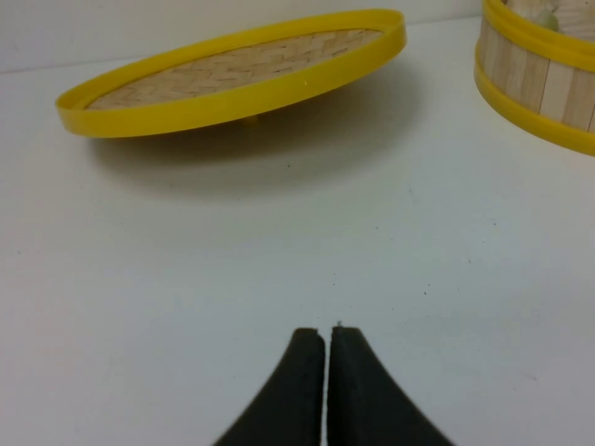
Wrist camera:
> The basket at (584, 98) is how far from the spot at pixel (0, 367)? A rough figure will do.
From the spot at pixel (0, 367) to the basket at (584, 98) it is 37 cm.
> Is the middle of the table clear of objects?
Yes, it's clear.
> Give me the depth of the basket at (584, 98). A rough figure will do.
Judging by eye, the basket at (584, 98) is 36 cm from the camera.
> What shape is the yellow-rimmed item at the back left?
Round and shallow, like a disc.
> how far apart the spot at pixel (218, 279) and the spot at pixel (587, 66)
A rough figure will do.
In the real scene, the spot at pixel (218, 279) and the spot at pixel (587, 66) are separated by 26 cm, point to point.
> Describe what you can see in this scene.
A pale tabletop fills most of the view, with dark gripper fingers at the bottom edge. At the back left is a shallow round item with a yellow rim and a woven tan surface. At the upper right, partly cut off, is a container with wooden-looking sides and yellow bands.
